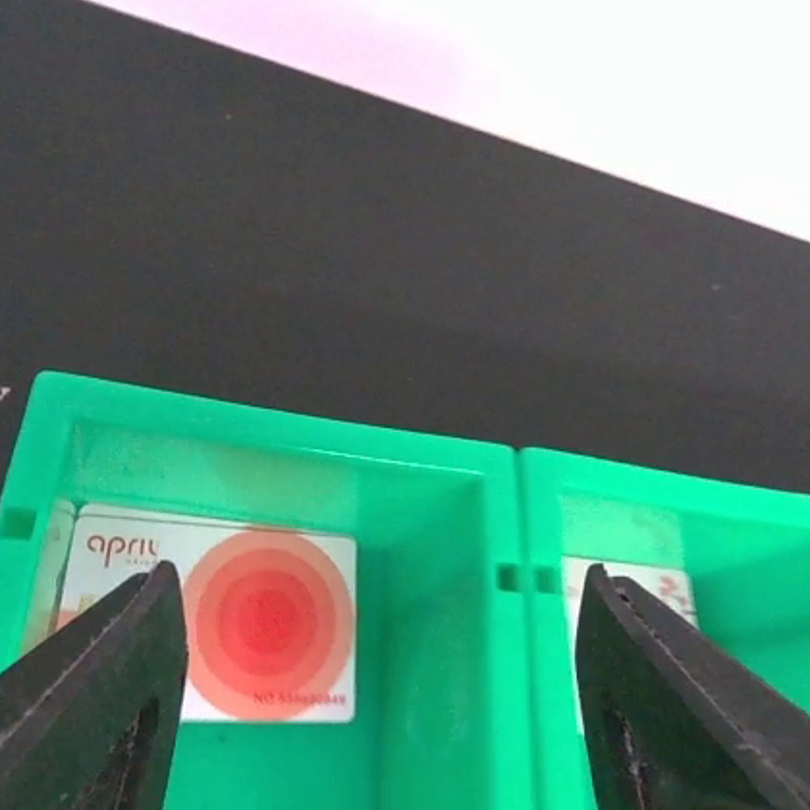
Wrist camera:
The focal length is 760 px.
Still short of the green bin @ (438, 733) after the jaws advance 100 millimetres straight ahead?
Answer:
No
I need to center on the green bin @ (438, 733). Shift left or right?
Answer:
Right
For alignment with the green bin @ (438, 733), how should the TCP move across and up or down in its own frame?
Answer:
Right: 14 millimetres and down: 99 millimetres
